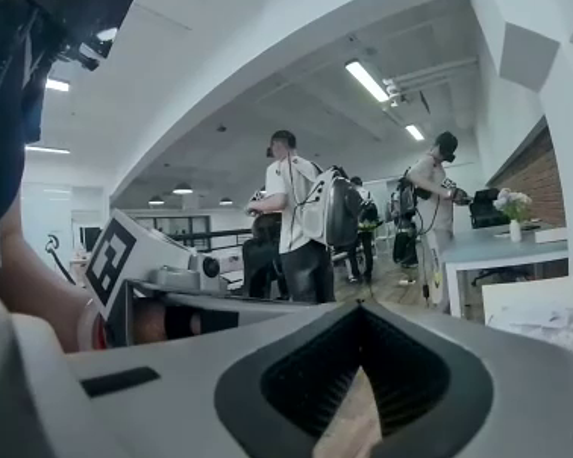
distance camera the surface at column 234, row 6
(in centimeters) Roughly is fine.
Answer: About 167 centimeters from the camera.
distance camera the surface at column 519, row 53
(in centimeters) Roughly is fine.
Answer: About 41 centimeters from the camera.
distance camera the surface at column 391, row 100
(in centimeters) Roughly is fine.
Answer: About 311 centimeters from the camera.
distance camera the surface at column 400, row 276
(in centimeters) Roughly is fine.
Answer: About 325 centimeters from the camera.
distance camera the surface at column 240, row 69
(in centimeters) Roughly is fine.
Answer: About 154 centimeters from the camera.
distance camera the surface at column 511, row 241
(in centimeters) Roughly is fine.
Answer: About 89 centimeters from the camera.
